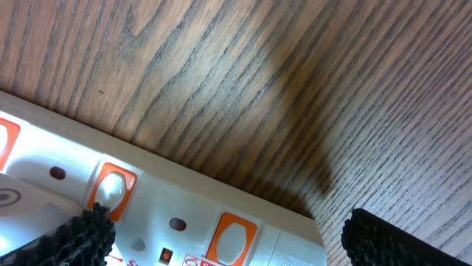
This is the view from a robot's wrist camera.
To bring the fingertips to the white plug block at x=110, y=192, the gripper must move 51 mm to the left, 7 mm up and 8 mm forward.
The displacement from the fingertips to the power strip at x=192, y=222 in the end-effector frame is 17 mm to the left, 4 mm down and 3 mm forward.
